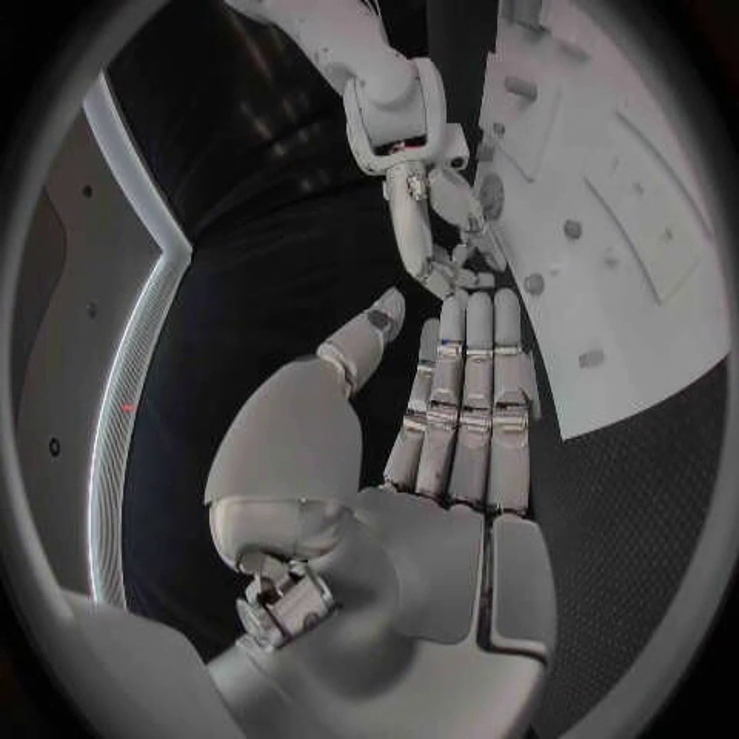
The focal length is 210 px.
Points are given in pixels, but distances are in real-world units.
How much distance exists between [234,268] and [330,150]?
0.800 m

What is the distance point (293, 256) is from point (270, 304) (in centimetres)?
26.5

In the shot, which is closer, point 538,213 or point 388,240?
point 538,213

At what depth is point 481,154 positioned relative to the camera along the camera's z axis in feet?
0.840

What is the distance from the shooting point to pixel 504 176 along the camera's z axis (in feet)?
0.712

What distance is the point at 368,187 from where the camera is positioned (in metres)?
1.193

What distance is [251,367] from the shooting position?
0.791m

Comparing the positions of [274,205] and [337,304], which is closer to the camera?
[337,304]

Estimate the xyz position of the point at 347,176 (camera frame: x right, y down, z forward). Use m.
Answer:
(-0.162, -0.984, 1.097)

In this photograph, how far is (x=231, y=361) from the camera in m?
0.813

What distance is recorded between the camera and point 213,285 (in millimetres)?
1024

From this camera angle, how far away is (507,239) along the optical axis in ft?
0.842

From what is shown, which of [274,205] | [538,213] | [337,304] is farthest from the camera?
[274,205]

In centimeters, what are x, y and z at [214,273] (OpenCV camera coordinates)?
(-102.0, -50.7, 106.7)

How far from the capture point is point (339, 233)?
103.5 centimetres

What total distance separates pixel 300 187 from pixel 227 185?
0.506 meters

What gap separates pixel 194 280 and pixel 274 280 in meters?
0.745

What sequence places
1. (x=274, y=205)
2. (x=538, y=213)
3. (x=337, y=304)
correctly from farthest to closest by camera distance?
(x=274, y=205) > (x=337, y=304) > (x=538, y=213)

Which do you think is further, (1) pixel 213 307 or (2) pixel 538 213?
(1) pixel 213 307

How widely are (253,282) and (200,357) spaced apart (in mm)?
419

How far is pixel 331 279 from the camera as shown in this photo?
0.915 m

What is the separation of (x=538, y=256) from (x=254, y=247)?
1.397 meters

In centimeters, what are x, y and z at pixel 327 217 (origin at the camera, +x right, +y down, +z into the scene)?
(-27.2, -72.9, 110.0)
